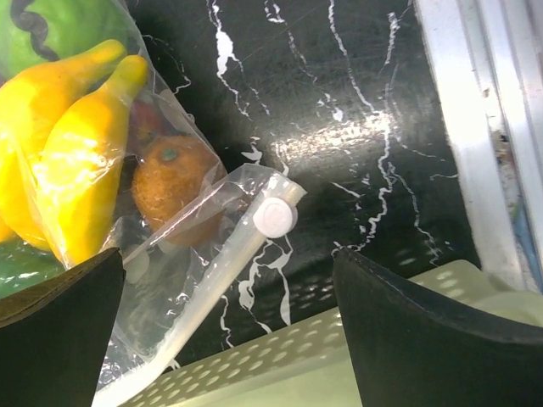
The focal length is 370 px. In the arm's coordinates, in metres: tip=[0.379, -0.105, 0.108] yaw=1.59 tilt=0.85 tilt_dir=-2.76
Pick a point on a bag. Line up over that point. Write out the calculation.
Bag: pixel (65, 157)
Spot straight below the gripper: (233, 251)
Gap right in the image ≈ -0.073 m
Gap up in the image ≈ 0.040 m
Image right, in the arm's axes = (cos(yaw), sin(yaw)) = (cos(1.59), sin(1.59)) = (-0.019, 1.000)
Image up, in the arm's axes = (-sin(yaw), cos(yaw)) = (-1.000, -0.019)
Move = gap right × image right + gap up × image up = -0.073 × (-0.019, 1.000) + 0.040 × (-1.000, -0.019) = (-0.039, -0.074) m
New position = tip + move = (0.379, -0.105) + (-0.039, -0.074) = (0.340, -0.179) m
Distance to move = √((-0.039)² + (-0.074)²) = 0.084 m
Lined up before the move (within 0.02 m)? 0.084 ≥ 0.02, so no
